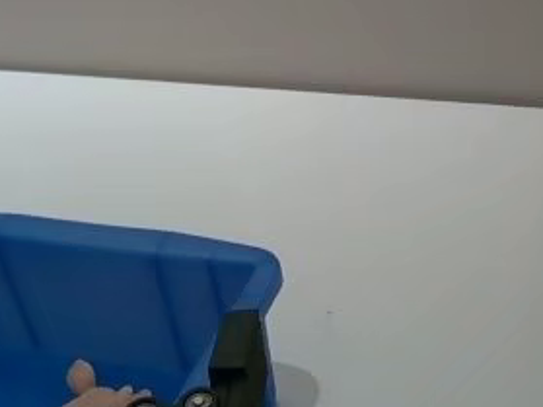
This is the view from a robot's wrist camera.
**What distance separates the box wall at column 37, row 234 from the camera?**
33.6 cm

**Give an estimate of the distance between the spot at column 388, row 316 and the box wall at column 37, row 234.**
16.0 cm

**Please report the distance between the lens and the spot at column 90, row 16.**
61.1 cm

